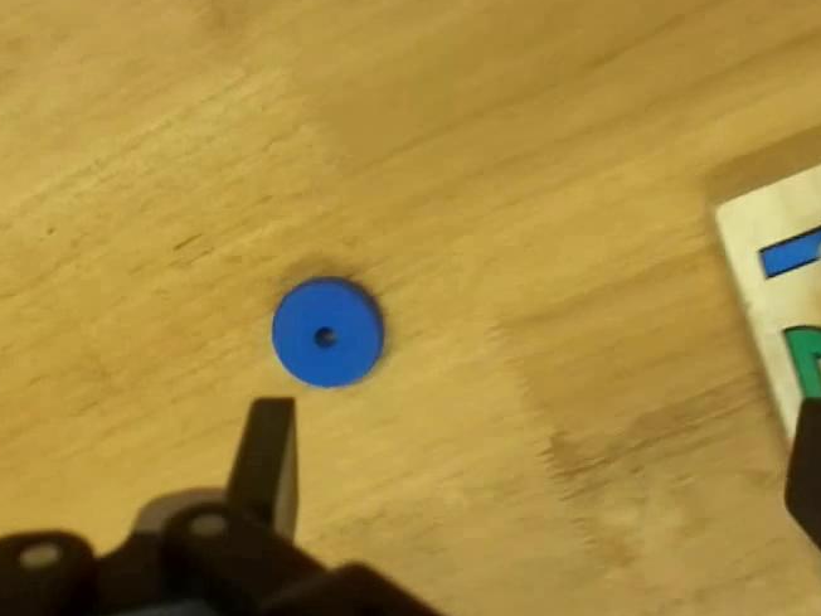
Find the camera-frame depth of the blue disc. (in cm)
31.3 cm
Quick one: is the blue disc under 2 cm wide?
nope
